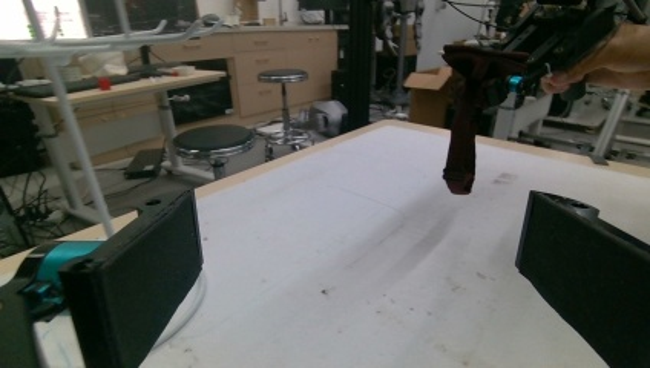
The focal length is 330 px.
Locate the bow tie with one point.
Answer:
(463, 115)

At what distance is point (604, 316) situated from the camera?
6.8 cm

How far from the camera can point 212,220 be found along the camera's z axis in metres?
0.41

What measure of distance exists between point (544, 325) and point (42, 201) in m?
2.30

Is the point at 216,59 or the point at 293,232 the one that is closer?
the point at 293,232

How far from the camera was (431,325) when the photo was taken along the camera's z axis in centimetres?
25.8

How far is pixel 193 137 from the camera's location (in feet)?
4.35

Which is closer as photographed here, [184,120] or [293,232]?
[293,232]

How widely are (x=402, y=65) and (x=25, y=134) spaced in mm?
3299

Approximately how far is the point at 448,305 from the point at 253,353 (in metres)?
0.16

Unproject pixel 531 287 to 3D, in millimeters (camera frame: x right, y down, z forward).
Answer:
(183, 92, 294)

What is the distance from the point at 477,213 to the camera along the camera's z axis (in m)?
0.41

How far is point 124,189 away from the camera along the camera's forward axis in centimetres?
198.8

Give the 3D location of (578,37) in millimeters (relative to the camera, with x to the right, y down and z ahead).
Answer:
(222, -128, 289)

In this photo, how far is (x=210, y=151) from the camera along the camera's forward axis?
1226 millimetres

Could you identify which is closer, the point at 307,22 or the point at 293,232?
the point at 293,232

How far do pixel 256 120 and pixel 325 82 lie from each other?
95.5 centimetres

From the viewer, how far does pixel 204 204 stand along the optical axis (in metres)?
0.44
